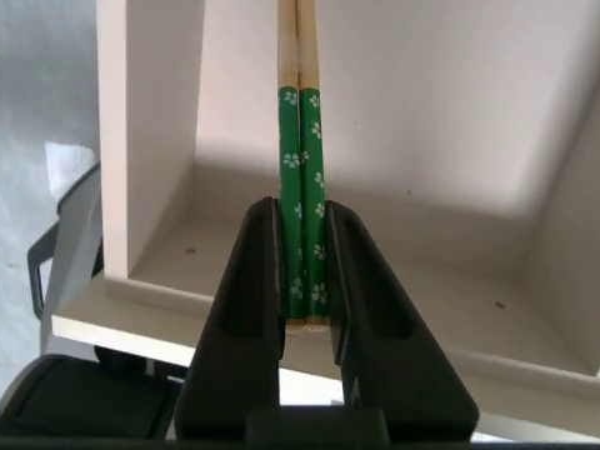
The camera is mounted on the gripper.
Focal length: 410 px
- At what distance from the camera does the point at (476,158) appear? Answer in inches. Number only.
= 14.3
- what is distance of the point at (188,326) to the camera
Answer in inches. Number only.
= 10.8
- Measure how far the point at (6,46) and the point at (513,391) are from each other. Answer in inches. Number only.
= 34.7
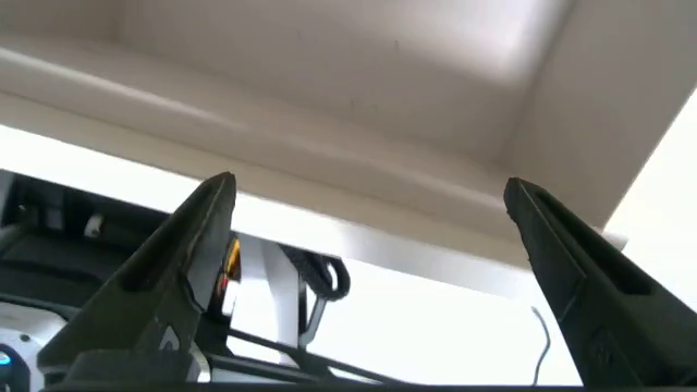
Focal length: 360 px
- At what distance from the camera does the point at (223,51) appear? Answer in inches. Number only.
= 11.1
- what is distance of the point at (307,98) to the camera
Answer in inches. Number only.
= 11.6
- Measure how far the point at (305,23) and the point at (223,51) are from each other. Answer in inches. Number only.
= 2.7
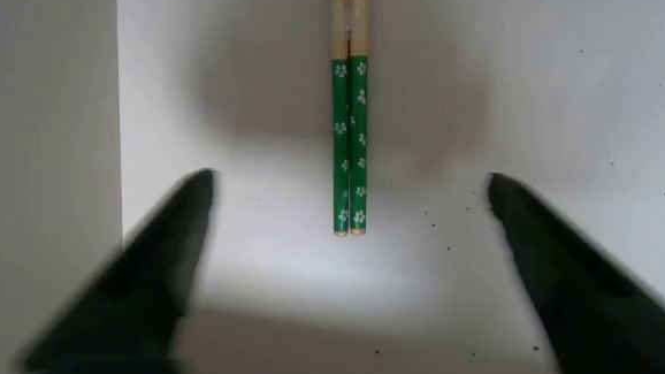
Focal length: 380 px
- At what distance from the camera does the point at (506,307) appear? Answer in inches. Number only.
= 7.0
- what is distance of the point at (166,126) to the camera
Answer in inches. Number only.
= 6.4
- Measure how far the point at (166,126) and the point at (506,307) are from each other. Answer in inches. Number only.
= 7.0
